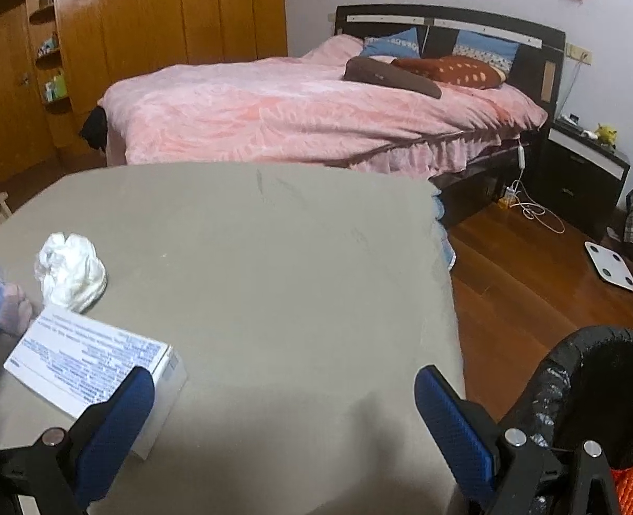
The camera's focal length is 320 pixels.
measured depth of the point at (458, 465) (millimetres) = 69
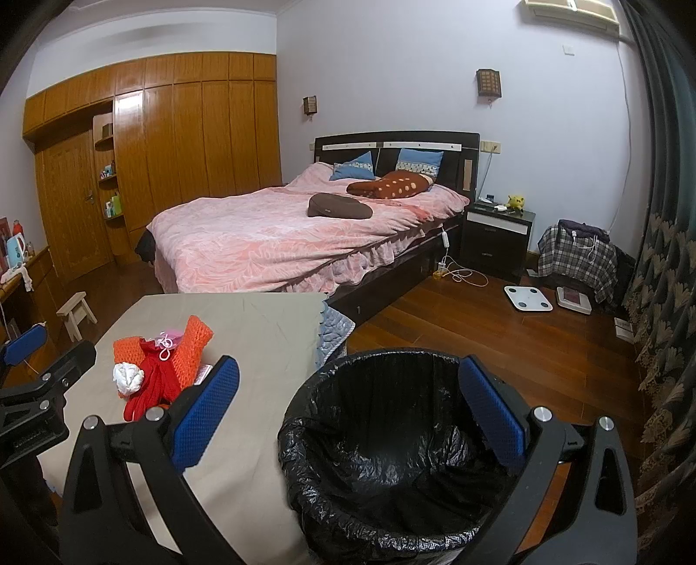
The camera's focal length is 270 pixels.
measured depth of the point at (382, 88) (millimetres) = 2056
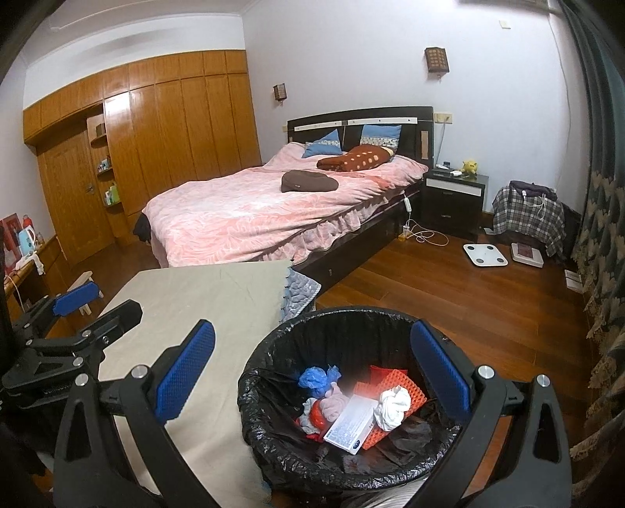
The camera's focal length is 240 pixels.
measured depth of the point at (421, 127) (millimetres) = 1730
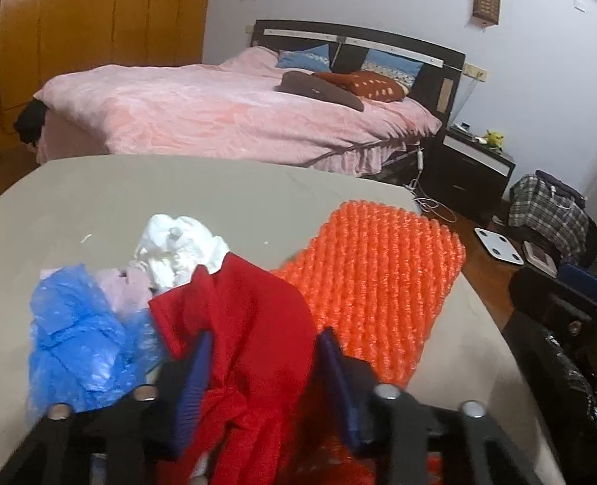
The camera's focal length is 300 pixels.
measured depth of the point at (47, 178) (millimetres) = 299
